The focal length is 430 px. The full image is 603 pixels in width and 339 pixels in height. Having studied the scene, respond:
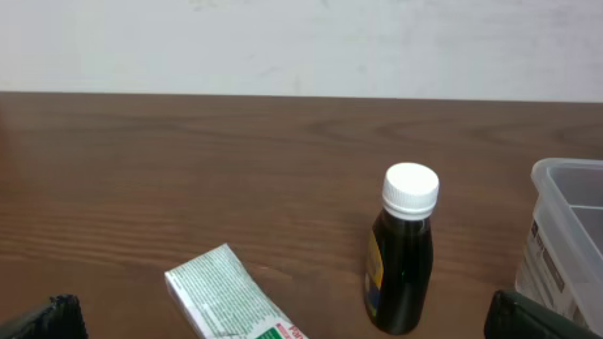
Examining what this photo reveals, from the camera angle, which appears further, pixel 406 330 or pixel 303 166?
pixel 303 166

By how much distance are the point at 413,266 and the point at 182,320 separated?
159 millimetres

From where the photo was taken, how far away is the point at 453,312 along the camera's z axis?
0.977 feet

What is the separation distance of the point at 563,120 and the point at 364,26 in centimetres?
27.2

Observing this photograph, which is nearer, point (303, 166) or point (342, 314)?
point (342, 314)

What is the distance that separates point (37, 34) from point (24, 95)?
0.104 m

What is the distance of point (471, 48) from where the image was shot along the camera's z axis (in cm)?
55.5

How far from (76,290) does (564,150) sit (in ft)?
1.645

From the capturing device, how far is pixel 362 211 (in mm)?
390

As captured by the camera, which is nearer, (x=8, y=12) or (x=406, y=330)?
(x=406, y=330)

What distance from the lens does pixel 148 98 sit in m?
0.613

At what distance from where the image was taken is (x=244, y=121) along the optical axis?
54.3 cm

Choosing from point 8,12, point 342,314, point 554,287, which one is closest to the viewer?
point 554,287

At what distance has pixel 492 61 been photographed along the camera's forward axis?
56.3 centimetres

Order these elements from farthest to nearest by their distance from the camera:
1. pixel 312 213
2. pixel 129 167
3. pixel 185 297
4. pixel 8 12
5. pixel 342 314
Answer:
1. pixel 8 12
2. pixel 129 167
3. pixel 312 213
4. pixel 342 314
5. pixel 185 297

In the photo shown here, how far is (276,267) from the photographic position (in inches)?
13.02

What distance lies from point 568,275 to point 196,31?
1.653 feet

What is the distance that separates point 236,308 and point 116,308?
0.102 metres

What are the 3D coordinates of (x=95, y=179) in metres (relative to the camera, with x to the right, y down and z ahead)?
(-0.217, 0.010, 0.433)

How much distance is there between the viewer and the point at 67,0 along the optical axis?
556mm

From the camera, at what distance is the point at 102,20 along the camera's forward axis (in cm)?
56.7

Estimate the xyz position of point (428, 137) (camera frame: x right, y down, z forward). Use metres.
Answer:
(0.148, -0.038, 0.507)

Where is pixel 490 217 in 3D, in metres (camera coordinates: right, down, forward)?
(0.166, 0.042, 0.384)
